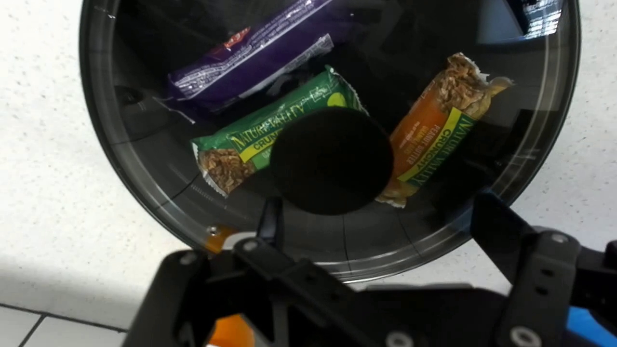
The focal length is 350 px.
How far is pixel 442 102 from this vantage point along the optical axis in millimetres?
241

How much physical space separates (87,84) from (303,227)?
0.189 metres

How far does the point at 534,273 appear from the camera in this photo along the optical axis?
3.50 inches

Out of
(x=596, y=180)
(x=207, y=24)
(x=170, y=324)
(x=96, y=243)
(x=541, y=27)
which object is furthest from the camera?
(x=96, y=243)

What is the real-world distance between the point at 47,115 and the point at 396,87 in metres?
0.270

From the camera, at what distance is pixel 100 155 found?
0.294m

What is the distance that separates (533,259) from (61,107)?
0.317 meters

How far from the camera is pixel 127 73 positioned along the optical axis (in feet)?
0.729

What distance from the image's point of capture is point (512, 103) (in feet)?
0.780

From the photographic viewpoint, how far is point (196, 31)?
9.32 inches

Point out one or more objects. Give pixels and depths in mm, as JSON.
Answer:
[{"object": "orange granola bar", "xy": [429, 132], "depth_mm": 249}, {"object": "purple wrapper", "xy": [255, 60], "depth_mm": 219}, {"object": "green granola bar", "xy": [262, 127], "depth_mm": 249}]

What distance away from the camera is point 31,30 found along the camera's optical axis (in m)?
0.243

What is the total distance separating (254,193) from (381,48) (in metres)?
0.153

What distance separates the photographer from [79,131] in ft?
0.925

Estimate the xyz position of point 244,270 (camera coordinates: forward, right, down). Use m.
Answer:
(0.108, -0.021, 0.031)

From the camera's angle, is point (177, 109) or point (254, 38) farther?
point (177, 109)

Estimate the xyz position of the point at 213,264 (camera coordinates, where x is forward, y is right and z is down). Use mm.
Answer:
(112, -31, 30)

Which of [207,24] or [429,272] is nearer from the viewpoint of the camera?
[207,24]
